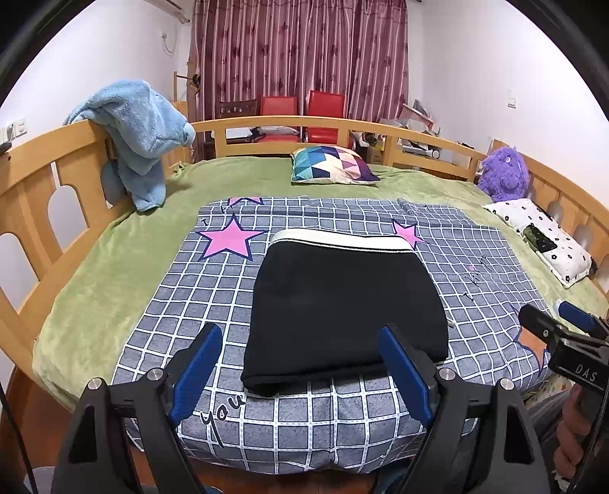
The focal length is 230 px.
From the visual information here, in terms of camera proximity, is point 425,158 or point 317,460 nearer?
point 317,460

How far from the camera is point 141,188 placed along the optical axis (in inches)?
26.22

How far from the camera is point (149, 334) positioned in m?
0.32

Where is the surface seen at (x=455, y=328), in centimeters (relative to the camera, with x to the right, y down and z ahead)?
(29.1, 12.1, 36.2)

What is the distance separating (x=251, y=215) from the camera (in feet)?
2.08

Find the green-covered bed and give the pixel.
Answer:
(95, 274)

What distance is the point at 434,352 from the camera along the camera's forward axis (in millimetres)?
291

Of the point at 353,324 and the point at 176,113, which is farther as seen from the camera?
the point at 176,113

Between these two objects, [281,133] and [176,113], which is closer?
[176,113]

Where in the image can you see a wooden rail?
(46,182)

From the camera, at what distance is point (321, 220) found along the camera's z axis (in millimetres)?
639

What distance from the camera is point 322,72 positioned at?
1.81 meters

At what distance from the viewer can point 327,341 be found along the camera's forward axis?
0.29 metres

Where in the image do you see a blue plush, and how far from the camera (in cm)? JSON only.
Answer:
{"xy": [137, 129], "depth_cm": 48.8}

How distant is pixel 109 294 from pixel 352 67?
2.74m

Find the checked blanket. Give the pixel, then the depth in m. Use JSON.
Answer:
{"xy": [183, 289], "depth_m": 0.417}

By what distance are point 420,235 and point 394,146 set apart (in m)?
0.79

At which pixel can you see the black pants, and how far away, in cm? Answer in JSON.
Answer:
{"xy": [343, 304], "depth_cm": 34.0}

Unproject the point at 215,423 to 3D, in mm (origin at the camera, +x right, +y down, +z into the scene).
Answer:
(-109, 202, 235)

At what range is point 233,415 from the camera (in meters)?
0.25

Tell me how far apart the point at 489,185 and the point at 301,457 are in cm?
164.4

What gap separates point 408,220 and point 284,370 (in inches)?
22.54
